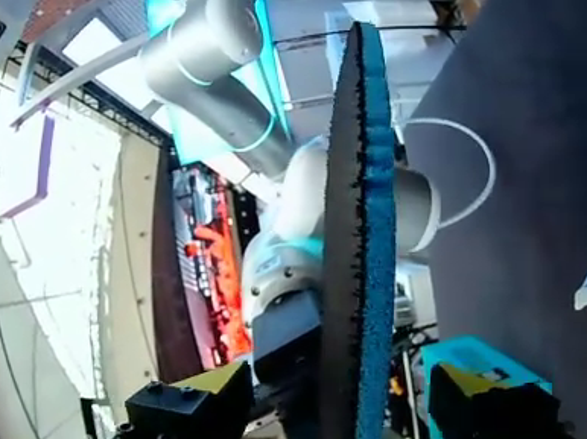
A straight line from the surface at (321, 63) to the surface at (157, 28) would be 2.95 m long.
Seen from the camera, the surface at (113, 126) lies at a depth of 5.23 m.
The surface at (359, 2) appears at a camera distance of 1.62 m.
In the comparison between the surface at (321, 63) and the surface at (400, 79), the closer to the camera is the surface at (400, 79).
